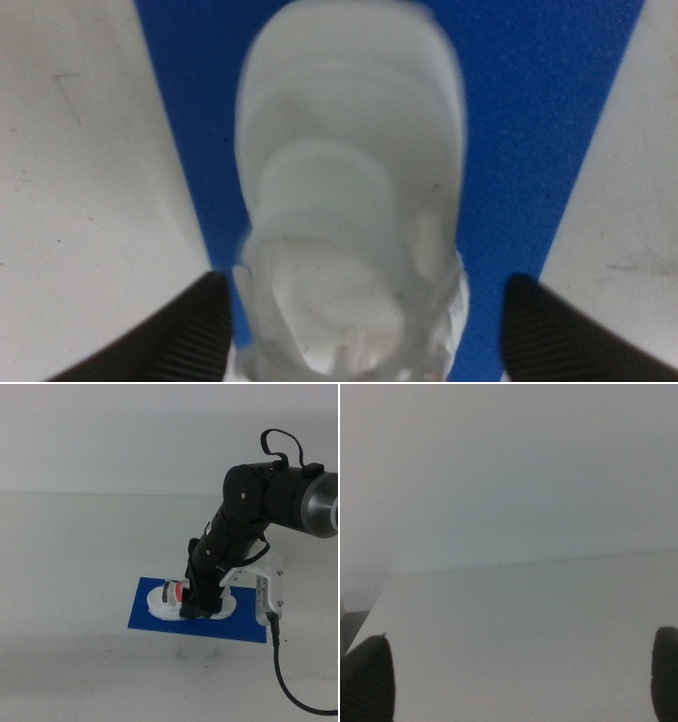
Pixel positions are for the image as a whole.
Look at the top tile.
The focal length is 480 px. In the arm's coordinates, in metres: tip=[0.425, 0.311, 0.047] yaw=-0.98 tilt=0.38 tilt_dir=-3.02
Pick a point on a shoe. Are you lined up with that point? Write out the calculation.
Shoe: at (350, 202)
Spot straight below the gripper: (374, 269)
Offset right in the image ≈ -0.009 m
Offset up in the image ≈ 0.013 m
Image right, in the arm's axes = (cos(yaw), sin(yaw)) = (cos(-0.98), sin(-0.98)) = (0.557, -0.830)
Image up, in the arm's axes = (-sin(yaw), cos(yaw)) = (0.830, 0.557)
Move = offset right × image right + offset up × image up = -0.009 × (0.557, -0.830) + 0.013 × (0.830, 0.557) = (0.006, 0.015) m
New position = tip + move = (0.425, 0.311) + (0.006, 0.015) = (0.431, 0.326) m
Distance to move = √(0.006² + 0.015²) = 0.016 m
Lined up (within 0.02 m)? 0.016 < 0.02, so yes
